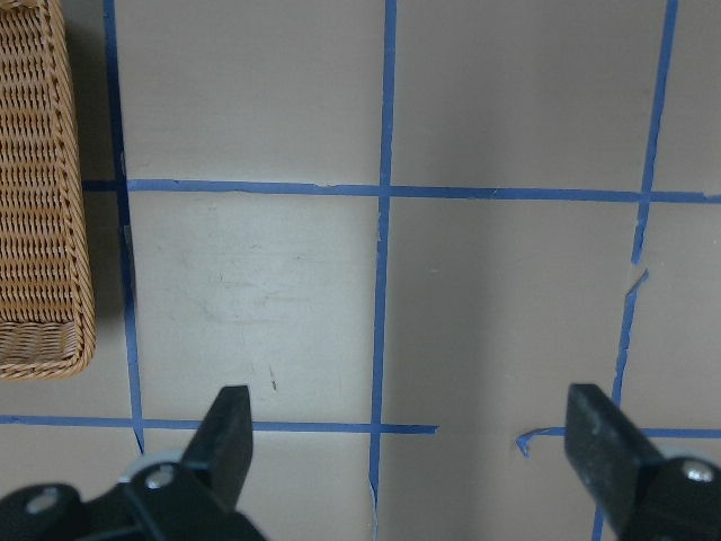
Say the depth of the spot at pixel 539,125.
Around 0.46 meters.

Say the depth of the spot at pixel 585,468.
Around 0.13 meters.

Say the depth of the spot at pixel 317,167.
Around 0.47 meters.

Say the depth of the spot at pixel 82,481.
Around 0.54 meters.

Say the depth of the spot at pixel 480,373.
Around 0.52 meters.

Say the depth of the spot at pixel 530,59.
Around 0.45 meters.

